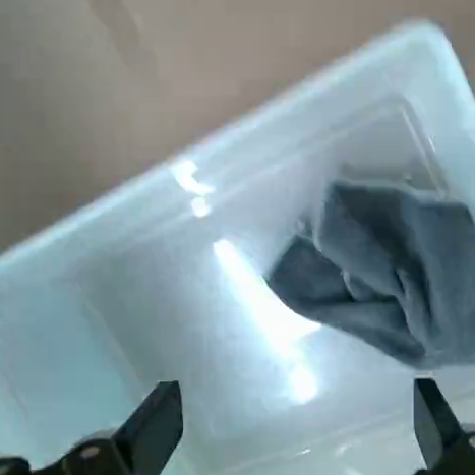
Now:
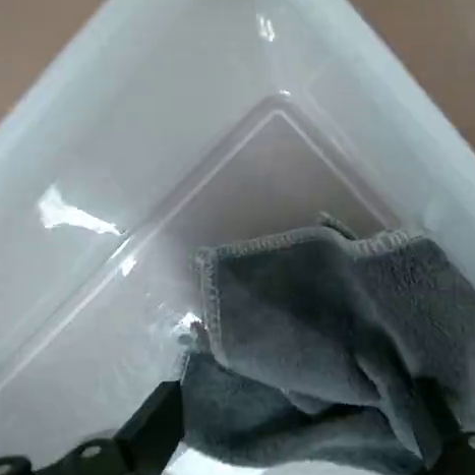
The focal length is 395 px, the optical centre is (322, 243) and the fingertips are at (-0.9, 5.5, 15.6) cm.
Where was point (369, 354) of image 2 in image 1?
[406, 267]
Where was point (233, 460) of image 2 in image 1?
[299, 311]
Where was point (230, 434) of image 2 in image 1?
[302, 297]
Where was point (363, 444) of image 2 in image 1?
[380, 328]
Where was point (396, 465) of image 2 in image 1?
[396, 349]
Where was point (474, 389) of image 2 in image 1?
[462, 301]
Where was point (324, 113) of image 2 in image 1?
[425, 114]
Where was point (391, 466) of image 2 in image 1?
[392, 350]
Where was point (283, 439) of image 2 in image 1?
[333, 308]
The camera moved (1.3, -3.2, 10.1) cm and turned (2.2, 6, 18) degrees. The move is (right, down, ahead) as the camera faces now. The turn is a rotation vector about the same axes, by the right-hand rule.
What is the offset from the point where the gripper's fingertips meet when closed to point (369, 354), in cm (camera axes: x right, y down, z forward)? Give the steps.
Same point in image 1: (406, 267)
Lens distortion: small
Corrected for the turn = (406, 267) rotated by (-2.2, -6, -18) degrees = (370, 261)
Parallax in y = 261 - 354 = -93 px
Pixels from centre = 261 - 243 = 18 px
Depth = (focal length * move down - pixels from centre * move ahead) / parallax = (395 * (-3.2) - 18 * 10.1) / (-93) = (-1264 - 181.8) / (-93) = -1445.8 / (-93) = 15.5 cm
Right of the camera = (x - centre x) * depth / focal length = (369 - 322) * 15.5 / 395 = 1.8 cm
Down from the camera = (y - centre y) * depth / focal length = (354 - 243) * 15.5 / 395 = 4.4 cm
From the fingertips = (right, down, depth) - fingertips = (1.8, 4.4, 15.5) - (-0.9, 5.5, 15.6) = (2.7, -1.1, -0.1) cm
Between the fingers? maybe
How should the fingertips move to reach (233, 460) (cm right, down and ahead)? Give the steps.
Same point in image 1: (299, 311)
Lens distortion: small
Corrected for the turn = (299, 311) rotated by (-2.2, -6, -18) degrees = (282, 338)
Parallax in y = 338 - 460 = -122 px
Pixels from centre = 338 - 243 = 95 px
Depth = (focal length * move down - pixels from centre * move ahead) / parallax = (395 * (-3.2) - 95 * 10.1) / (-122) = (-1264 - 959.5) / (-122) = -2223.5 / (-122) = 18.2 cm
Right of the camera = (x - centre x) * depth / focal length = (233 - 322) * 18.2 / 395 = -4.1 cm
Down from the camera = (y - centre y) * depth / focal length = (460 - 243) * 18.2 / 395 = 10.0 cm
From the fingertips = (right, down, depth) - fingertips = (-4.1, 10.0, 18.2) - (-0.9, 5.5, 15.6) = (-3.2, 4.5, 2.6) cm
Between the fingers? no
